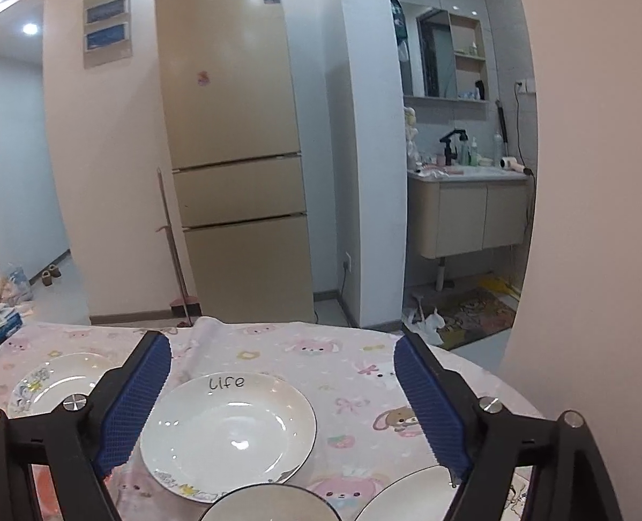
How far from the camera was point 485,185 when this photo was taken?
1.533 m

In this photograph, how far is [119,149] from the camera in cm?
149.3

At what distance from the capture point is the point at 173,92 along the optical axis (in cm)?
106.0

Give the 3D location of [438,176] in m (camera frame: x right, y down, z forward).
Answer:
(0.560, -0.387, 1.453)

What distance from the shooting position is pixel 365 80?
4.112ft

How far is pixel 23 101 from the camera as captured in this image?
2007 millimetres

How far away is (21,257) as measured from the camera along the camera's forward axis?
2195 millimetres

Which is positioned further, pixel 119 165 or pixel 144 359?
pixel 119 165

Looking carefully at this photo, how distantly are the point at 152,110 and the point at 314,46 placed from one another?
953mm

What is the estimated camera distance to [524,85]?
154.8cm

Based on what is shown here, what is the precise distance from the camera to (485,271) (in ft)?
7.457

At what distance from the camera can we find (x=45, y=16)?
1.037 m

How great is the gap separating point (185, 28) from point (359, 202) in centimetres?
105.4

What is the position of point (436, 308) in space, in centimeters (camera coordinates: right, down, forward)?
(70.9, 29.5, 191.4)

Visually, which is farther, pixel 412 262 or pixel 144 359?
pixel 412 262

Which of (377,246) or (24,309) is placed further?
(24,309)

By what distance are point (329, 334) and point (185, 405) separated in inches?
10.60

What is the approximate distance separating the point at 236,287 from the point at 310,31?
4.659ft

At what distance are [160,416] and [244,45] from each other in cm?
125.0

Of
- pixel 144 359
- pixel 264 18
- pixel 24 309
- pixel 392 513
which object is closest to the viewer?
pixel 144 359

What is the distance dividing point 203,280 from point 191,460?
1139mm

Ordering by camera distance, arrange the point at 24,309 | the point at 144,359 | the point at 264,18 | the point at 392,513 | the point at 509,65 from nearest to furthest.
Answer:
the point at 144,359 < the point at 392,513 < the point at 264,18 < the point at 509,65 < the point at 24,309

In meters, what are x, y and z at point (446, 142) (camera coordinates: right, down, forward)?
(0.779, -0.703, 1.815)
